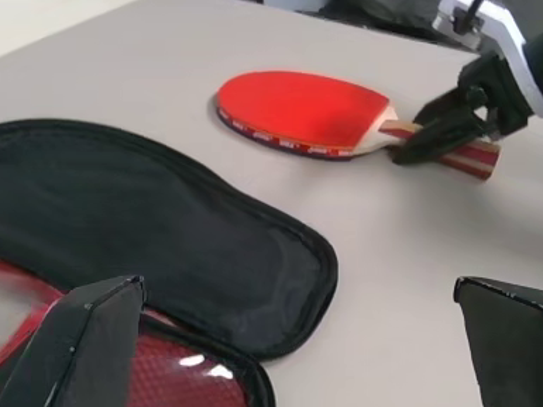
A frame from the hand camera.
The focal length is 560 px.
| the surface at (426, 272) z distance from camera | 13.5 inches |
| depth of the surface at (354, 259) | 13.6 inches |
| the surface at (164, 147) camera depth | 16.7 inches |
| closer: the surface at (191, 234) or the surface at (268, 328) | the surface at (268, 328) |
